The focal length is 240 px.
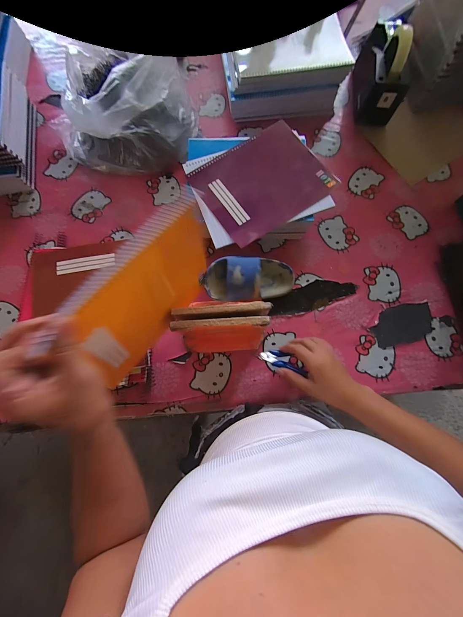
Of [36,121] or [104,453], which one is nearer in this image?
[104,453]

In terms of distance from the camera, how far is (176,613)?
0.134 meters

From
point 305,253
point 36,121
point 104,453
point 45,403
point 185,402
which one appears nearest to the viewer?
point 45,403

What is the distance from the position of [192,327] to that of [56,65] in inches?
33.91

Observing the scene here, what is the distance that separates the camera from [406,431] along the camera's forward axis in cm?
30.5

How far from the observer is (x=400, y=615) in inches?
4.58

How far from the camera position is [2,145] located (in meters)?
0.451

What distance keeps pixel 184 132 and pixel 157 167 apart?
9.9cm

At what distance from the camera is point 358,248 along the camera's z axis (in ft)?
1.673

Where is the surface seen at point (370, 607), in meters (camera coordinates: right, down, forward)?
(0.072, 0.155, 0.121)

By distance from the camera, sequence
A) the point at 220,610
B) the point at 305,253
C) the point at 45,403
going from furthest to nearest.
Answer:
the point at 305,253, the point at 45,403, the point at 220,610

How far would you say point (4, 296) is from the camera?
49.1 centimetres

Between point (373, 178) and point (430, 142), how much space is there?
0.236 m

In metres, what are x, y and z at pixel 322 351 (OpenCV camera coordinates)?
(0.145, 0.069, 0.376)

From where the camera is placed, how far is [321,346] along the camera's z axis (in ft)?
1.272

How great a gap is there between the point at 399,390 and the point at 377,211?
38.4 centimetres

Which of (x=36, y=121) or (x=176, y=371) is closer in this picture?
(x=176, y=371)

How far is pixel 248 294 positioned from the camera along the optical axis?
1.403 feet

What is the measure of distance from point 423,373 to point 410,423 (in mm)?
191

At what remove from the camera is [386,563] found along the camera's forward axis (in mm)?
134

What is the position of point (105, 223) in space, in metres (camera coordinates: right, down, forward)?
(-0.283, -0.191, 0.529)

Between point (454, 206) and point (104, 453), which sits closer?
point (104, 453)

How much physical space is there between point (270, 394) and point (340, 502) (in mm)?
275
